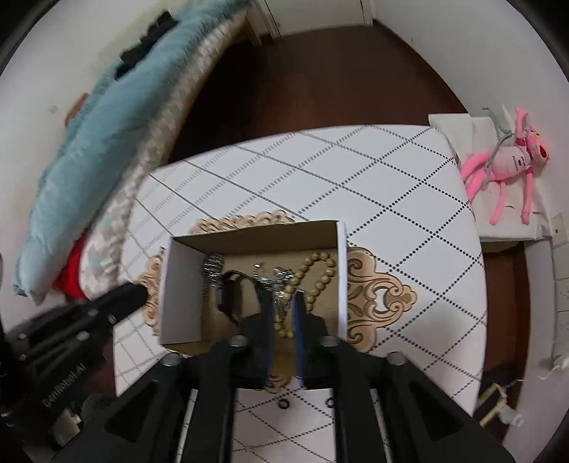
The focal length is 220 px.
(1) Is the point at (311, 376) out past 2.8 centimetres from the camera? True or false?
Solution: True.
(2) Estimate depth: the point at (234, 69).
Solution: Roughly 126.4 centimetres.
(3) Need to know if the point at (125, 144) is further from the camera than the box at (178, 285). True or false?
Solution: True.
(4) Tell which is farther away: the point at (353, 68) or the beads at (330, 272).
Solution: The point at (353, 68).
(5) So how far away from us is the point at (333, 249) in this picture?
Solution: Roughly 22.6 centimetres.
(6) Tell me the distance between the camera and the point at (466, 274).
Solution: Roughly 17.6 centimetres.
